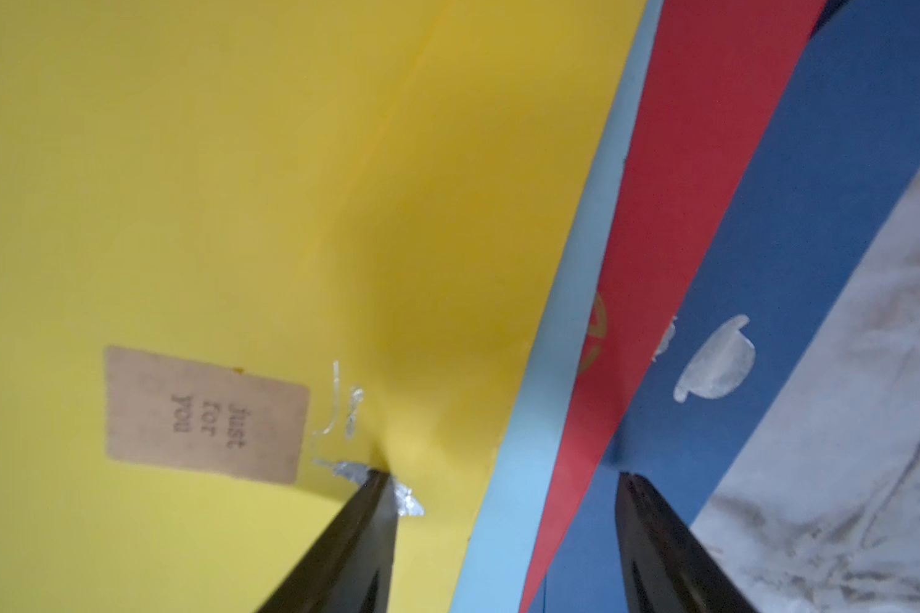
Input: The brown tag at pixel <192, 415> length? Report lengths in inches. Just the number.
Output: 1.6
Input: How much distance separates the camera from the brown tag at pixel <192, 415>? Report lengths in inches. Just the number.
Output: 3.6
